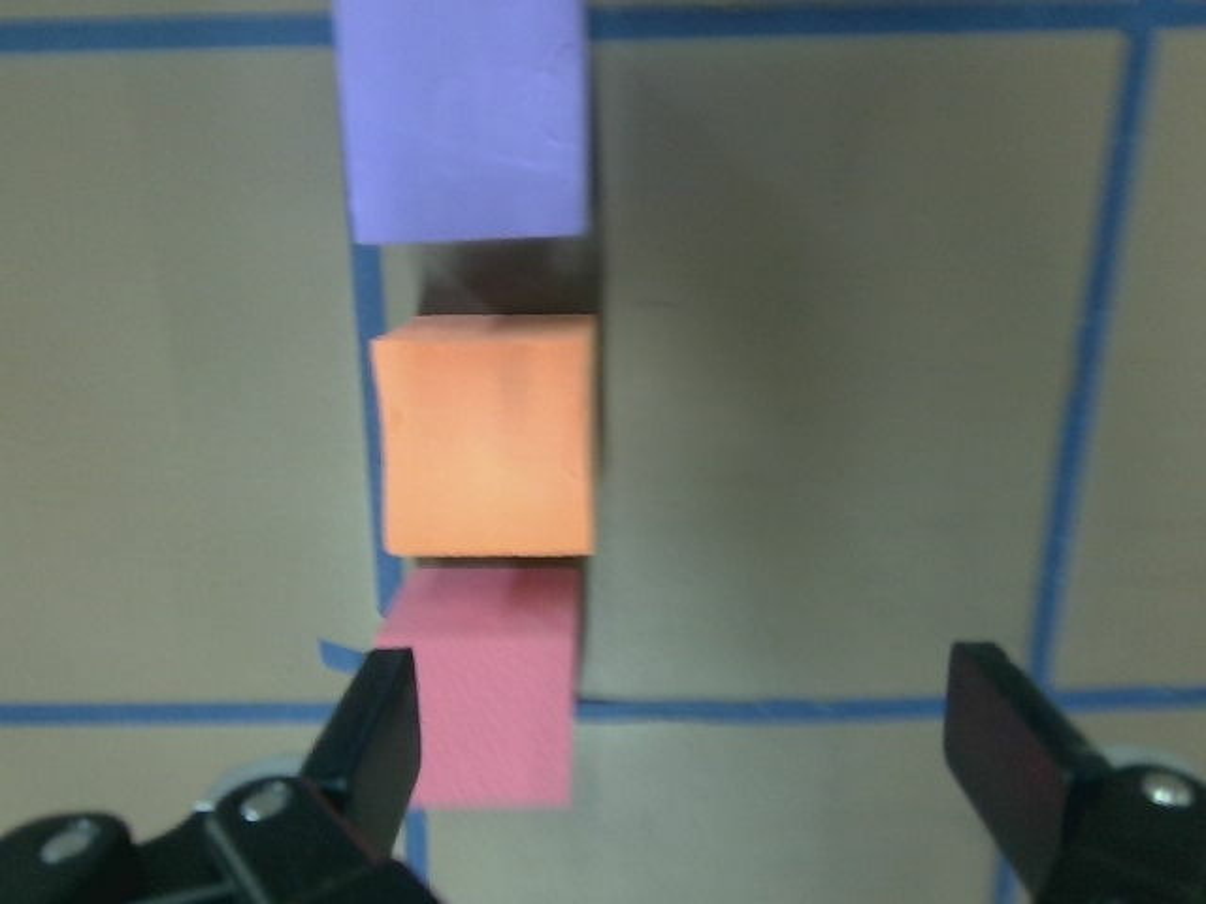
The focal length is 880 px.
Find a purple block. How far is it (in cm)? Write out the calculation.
Position in the image: (462, 93)
Edge pixels: (343, 122), (586, 118)
Size in the image = √((586 - 343)² + (122 - 118)²) = 243 px
Physical size ≈ 6.2 cm
Depth = focal length · physical size / size in the image = 880 · 6.2 / 243 = 22.5 cm
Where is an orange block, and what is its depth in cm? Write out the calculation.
Position in the image: (487, 396)
Edge pixels: (383, 435), (592, 435)
Size in the image = 592 - 383 = 209 px
Physical size ≈ 5.8 cm
Depth = focal length · physical size / size in the image = 880 · 5.8 / 209 = 24.4 cm
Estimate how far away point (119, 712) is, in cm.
33.5
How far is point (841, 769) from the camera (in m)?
0.35
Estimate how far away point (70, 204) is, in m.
0.28
